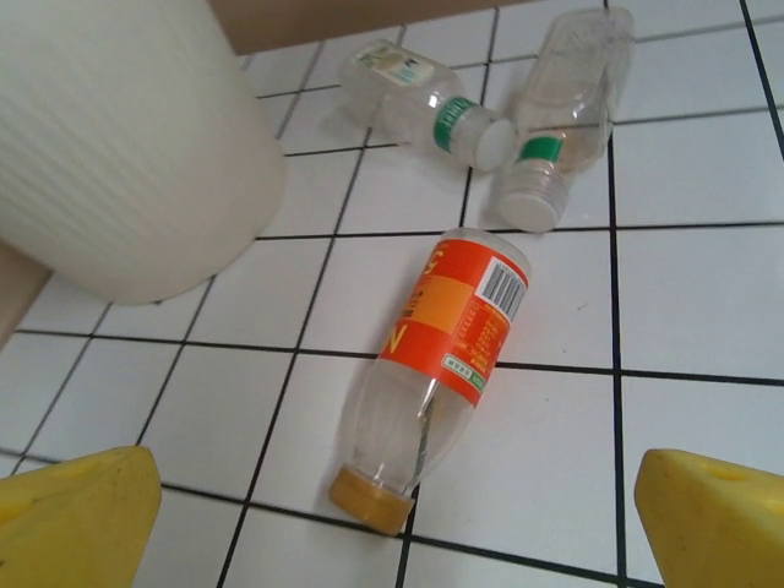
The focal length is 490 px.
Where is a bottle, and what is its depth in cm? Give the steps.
Position in the image: (429, 376)
Opposite edges: (355, 516), (502, 239)
Apparent size = sqrt((502 - 355)^2 + (516 - 239)^2) = 314 px
Real size: about 15.5 cm
Depth = focal length * real size / apparent size = 490 * 15.5 / 314 = 24.2 cm
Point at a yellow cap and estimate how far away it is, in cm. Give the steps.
Position in the image: (382, 508)
Opposite edges: (332, 484), (404, 520)
Apparent size = sqrt((404 - 332)^2 + (520 - 484)^2) = 80 px
Real size: about 3.8 cm
Depth = focal length * real size / apparent size = 490 * 3.8 / 80 = 23.3 cm
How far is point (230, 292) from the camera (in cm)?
38.2
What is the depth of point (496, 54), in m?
0.45
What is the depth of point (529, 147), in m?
0.31
